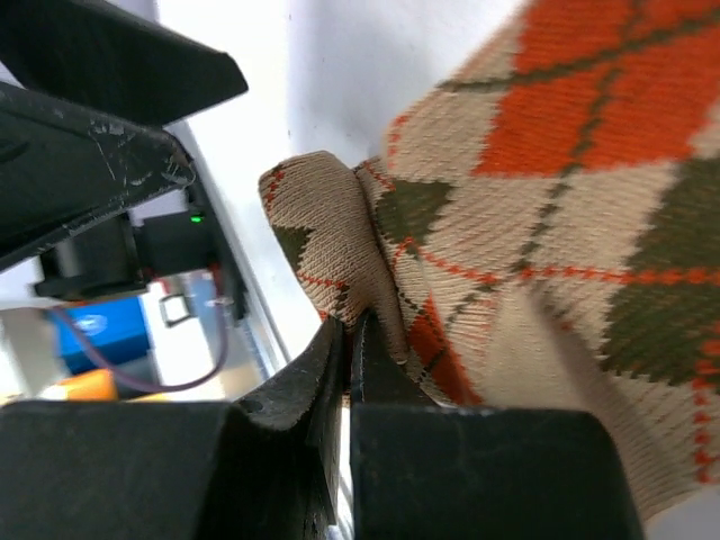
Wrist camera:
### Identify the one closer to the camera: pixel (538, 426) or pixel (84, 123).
Pixel (538, 426), it seems.

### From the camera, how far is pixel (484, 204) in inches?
Maybe 3.4 inches.

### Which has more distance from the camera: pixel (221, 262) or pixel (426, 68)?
Pixel (221, 262) is the more distant one.

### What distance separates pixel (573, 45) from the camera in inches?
It's roughly 2.7 inches from the lens.

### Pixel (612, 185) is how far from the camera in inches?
It's 2.7 inches away.

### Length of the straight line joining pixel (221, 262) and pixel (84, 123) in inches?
About 13.4 inches, straight-line.

